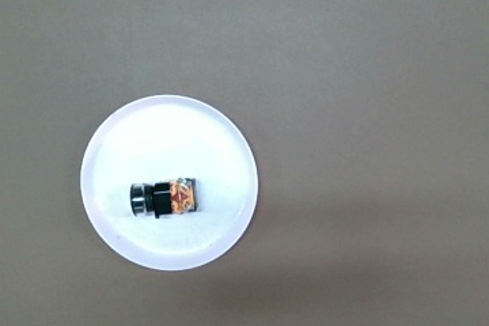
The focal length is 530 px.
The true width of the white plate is 7.3in.
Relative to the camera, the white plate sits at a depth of 21.9in.
